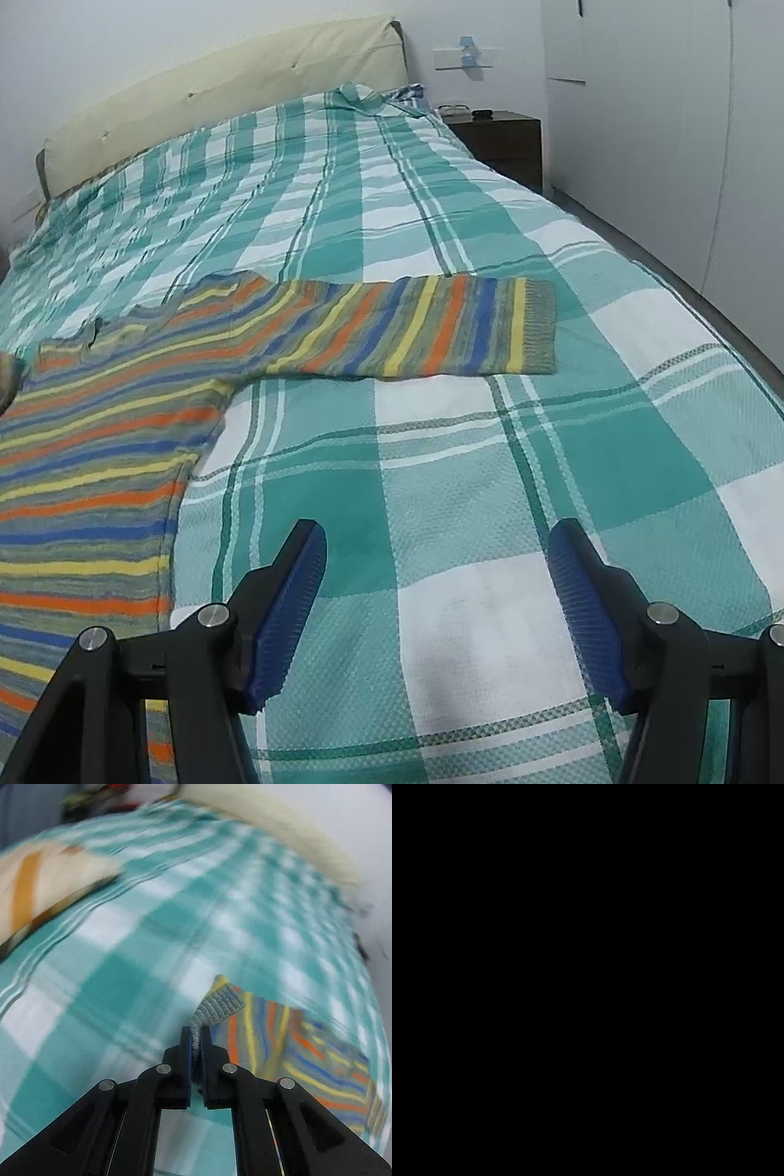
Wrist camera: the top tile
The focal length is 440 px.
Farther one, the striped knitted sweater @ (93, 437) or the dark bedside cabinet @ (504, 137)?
the dark bedside cabinet
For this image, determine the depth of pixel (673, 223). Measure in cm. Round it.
108 centimeters
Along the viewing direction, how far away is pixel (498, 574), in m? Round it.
0.19 meters
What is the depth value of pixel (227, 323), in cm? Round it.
41 centimeters
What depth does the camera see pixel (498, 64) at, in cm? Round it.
153 centimeters
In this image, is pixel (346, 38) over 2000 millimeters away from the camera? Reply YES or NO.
NO
